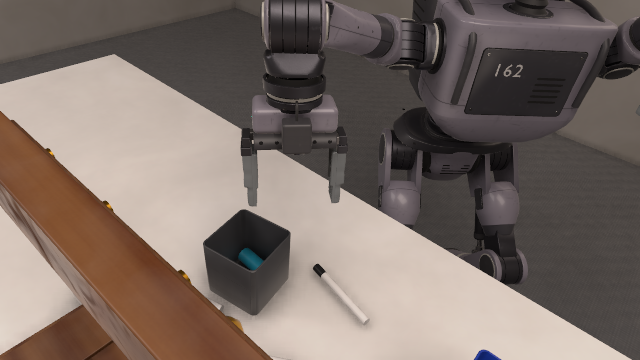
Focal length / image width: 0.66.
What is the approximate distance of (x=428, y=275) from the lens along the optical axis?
2.509 ft

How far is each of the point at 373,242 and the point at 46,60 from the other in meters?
3.09

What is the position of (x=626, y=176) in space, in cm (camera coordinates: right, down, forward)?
(171.0, -2.0, 238.9)

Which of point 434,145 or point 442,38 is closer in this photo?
point 442,38

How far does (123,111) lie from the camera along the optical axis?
3.669 ft

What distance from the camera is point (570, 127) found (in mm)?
2635

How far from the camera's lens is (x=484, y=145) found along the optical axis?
119.4 cm

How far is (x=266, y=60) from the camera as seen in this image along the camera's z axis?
1.466 ft

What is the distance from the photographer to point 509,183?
128.2 cm

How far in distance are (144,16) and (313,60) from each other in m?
3.58

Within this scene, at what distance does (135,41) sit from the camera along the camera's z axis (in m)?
3.35

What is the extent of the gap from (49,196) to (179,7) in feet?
12.61

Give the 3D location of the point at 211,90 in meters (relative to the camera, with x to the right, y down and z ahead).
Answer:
(-0.713, -0.588, 2.813)

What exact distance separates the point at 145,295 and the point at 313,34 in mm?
285

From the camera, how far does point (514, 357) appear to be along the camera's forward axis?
25.67 inches

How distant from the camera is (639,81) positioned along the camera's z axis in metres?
2.30

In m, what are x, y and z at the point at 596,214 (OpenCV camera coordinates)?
(1.362, 0.170, 2.111)

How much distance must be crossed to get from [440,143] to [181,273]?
0.98 m

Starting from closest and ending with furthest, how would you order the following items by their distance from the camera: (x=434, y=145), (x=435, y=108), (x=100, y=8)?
(x=435, y=108)
(x=434, y=145)
(x=100, y=8)

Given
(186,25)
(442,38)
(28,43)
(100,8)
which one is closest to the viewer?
(442,38)

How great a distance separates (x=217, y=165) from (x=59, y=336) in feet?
1.55

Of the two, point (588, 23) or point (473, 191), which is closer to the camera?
point (588, 23)
